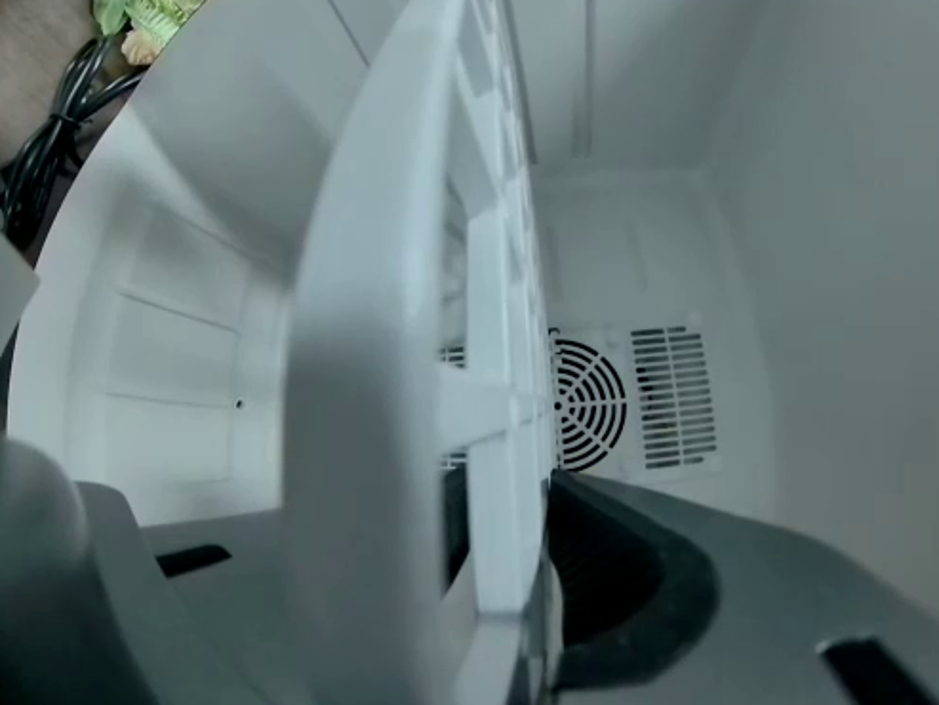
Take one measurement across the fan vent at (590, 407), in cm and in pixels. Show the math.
Real size ≈ 6.9 cm
Edges: (587, 345), (594, 463)
Size in pixels = √((594 - 587)² + (463 - 345)²) = 118 px
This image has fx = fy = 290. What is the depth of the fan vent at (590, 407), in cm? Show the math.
Depth = focal length × real size / size in pixels = 290 × 6.9 / 118 = 17.0 cm
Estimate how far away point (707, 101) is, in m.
0.134
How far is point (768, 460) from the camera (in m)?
0.135
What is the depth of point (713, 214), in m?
0.172
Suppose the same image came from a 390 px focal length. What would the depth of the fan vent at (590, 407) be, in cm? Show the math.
Depth = focal length × real size / size in pixels = 390 × 6.9 / 118 = 22.8 cm
